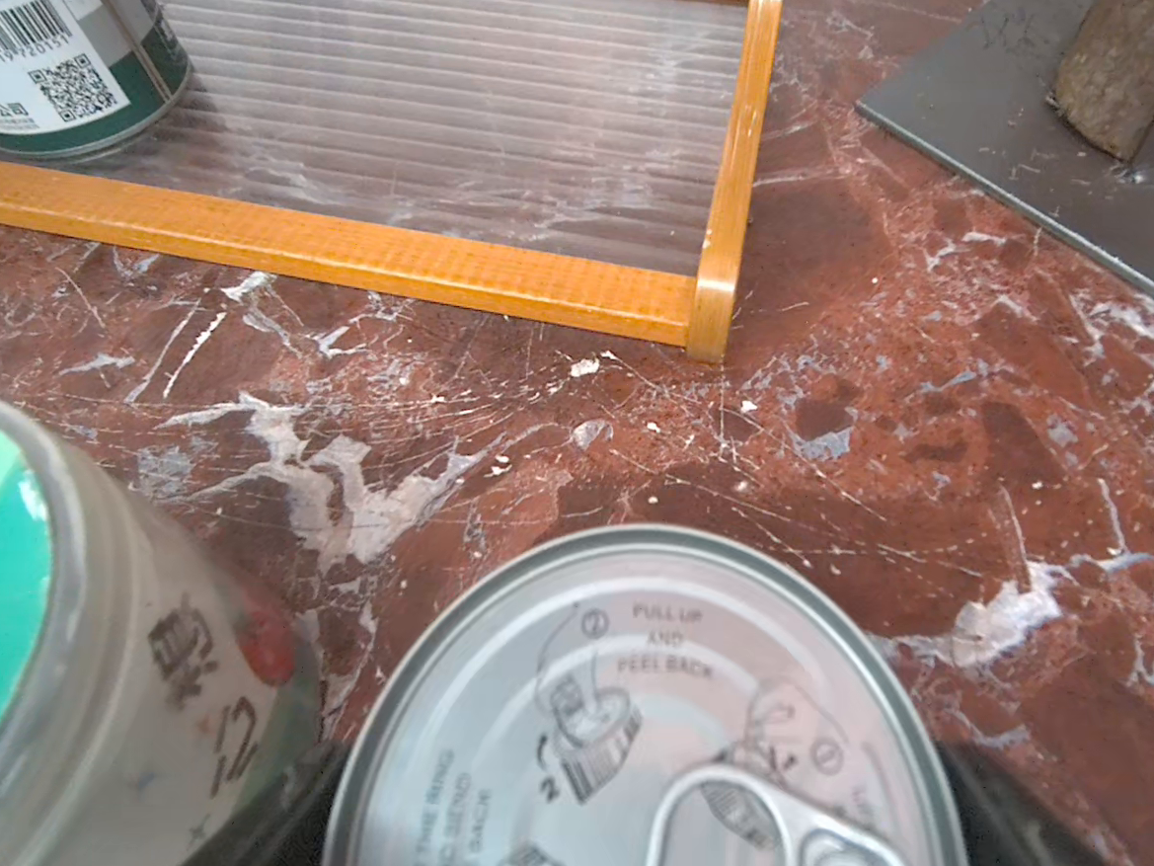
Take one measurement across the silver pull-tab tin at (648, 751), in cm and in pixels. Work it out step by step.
True size ≈ 7.4 cm
Edge pixels: (352, 751), (938, 751)
Size in pixels = 938 − 352 = 586 px
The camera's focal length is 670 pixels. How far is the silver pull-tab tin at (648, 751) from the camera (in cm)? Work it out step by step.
Depth = focal length × true size ÷ size in pixels = 670 × 7.4 ÷ 586 = 8.5 cm
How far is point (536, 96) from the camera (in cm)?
27.6
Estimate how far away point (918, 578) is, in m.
0.178
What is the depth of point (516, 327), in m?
0.219
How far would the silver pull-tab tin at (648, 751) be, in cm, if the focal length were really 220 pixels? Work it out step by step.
Depth = focal length × true size ÷ size in pixels = 220 × 7.4 ÷ 586 = 2.8 cm
